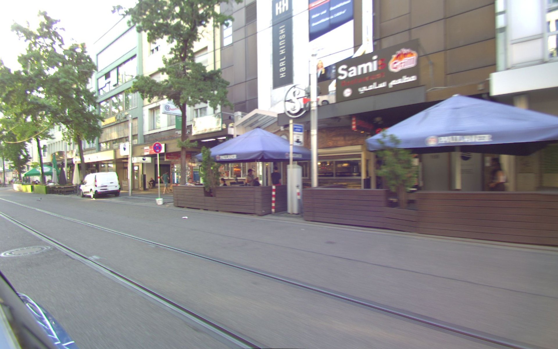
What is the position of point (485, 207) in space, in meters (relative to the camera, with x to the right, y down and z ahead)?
(4.27, 0.67, 5.88)

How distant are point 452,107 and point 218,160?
8.20m

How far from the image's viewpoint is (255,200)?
1020 cm

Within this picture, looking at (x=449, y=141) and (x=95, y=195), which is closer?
(x=449, y=141)

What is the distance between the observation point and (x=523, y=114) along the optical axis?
6.10 metres

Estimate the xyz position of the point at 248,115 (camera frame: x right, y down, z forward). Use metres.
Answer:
(-1.31, -2.86, 14.83)

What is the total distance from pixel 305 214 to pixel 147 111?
874 inches

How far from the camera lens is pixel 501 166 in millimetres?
8946

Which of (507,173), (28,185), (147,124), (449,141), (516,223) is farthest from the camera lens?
(28,185)

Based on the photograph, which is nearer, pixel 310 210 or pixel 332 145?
pixel 310 210

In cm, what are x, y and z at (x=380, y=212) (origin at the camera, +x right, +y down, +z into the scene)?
(270, 97, 739)

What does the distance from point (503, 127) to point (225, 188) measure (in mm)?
8587

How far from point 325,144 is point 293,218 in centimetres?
543

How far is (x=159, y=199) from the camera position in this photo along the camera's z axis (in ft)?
60.8

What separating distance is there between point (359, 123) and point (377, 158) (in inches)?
129

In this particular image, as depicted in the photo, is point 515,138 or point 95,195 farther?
point 95,195

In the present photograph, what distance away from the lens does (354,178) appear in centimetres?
1326

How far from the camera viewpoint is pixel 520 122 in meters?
5.90

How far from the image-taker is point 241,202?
10.7 metres

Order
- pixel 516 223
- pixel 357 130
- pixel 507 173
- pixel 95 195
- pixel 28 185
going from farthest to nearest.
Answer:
1. pixel 28 185
2. pixel 95 195
3. pixel 357 130
4. pixel 507 173
5. pixel 516 223

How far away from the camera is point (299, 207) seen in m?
9.98

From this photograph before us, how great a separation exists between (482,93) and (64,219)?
14609mm

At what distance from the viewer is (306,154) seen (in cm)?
1262
